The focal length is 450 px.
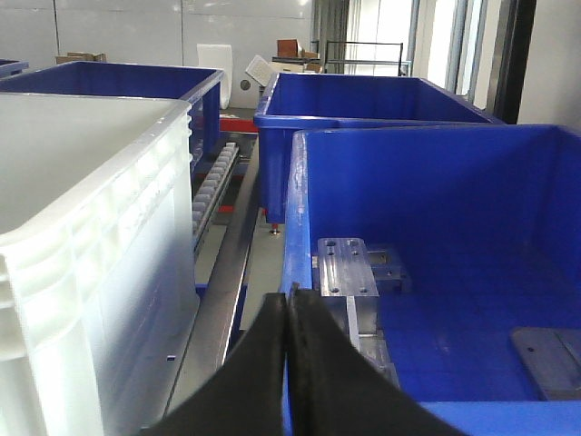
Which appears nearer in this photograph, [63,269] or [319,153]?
[63,269]

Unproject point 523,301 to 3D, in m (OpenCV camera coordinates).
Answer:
(0.259, 0.110, 0.519)

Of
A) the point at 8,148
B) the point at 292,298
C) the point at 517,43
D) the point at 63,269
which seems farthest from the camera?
the point at 517,43

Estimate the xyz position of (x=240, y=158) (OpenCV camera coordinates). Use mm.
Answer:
(-128, -110, 1080)

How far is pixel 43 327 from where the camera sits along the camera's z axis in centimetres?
19.4

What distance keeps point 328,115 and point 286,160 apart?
16.18 inches

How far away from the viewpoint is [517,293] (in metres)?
0.534

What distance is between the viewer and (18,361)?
188mm

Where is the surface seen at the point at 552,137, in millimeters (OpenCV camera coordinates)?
(326, -84, 579)

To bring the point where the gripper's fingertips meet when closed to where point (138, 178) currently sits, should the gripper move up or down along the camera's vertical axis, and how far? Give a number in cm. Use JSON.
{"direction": "up", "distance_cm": 4.7}

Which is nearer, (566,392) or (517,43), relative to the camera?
(566,392)

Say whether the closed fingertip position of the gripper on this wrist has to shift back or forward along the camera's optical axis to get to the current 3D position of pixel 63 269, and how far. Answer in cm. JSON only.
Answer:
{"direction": "forward", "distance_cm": 8.2}

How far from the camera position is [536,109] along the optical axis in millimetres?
762

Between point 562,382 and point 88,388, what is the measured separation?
0.371 metres

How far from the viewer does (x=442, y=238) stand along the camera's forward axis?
640 millimetres

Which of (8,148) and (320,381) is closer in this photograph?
(320,381)

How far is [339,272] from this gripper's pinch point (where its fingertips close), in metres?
0.398

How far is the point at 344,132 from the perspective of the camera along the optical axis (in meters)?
0.569

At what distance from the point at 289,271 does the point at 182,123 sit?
8.35 inches

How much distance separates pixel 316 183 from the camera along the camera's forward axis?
60.1 centimetres

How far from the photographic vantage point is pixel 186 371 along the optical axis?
38.9cm

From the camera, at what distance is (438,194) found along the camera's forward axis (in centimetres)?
61.4

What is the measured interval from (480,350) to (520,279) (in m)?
0.169

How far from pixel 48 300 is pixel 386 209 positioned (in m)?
0.482

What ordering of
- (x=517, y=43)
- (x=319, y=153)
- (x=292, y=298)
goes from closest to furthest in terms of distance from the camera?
1. (x=292, y=298)
2. (x=319, y=153)
3. (x=517, y=43)

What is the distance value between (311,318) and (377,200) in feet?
1.698

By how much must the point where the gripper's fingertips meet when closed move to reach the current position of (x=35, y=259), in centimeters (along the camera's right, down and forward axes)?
(-10.3, -0.8, 6.2)
